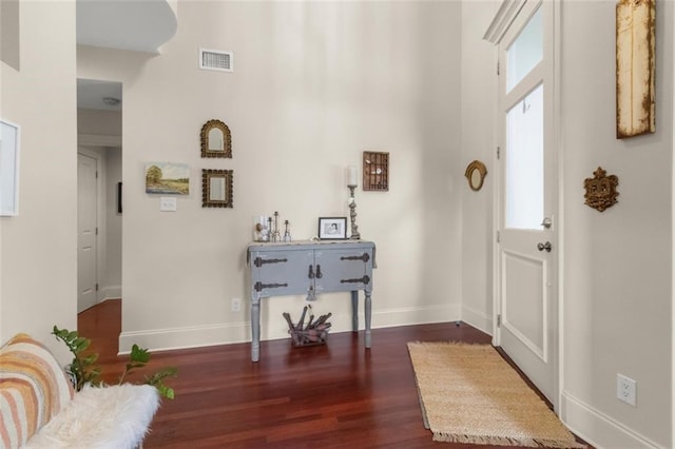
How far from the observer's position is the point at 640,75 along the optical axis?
1.29 metres

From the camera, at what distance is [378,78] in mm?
3143

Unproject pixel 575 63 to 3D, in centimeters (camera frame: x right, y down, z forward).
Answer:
(128, -87, 167)

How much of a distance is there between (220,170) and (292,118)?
82 centimetres

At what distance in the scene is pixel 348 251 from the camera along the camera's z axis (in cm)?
268

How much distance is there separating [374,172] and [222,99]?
1563 millimetres

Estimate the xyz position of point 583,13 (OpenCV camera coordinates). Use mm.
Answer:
(1279, -1098, 1611)

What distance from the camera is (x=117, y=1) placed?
197 centimetres

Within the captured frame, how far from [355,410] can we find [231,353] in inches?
49.3

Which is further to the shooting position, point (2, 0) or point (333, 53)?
point (333, 53)

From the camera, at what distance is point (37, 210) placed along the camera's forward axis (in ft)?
4.08

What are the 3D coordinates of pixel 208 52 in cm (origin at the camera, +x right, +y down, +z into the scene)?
(-113, -150, 271)

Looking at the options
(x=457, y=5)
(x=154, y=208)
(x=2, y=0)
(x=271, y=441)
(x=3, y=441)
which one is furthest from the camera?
(x=457, y=5)

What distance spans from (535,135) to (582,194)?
29.9 inches

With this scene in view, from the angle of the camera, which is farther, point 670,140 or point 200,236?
point 200,236

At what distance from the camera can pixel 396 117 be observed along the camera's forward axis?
3209 mm

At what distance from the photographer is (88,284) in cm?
394

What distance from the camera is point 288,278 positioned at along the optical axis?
8.27 feet

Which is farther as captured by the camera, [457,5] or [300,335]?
[457,5]

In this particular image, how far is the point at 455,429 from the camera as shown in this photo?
5.32 feet

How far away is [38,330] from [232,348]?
159 centimetres

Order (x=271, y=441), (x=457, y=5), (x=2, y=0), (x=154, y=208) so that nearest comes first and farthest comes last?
(x=2, y=0) → (x=271, y=441) → (x=154, y=208) → (x=457, y=5)

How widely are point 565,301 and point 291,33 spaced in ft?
9.95
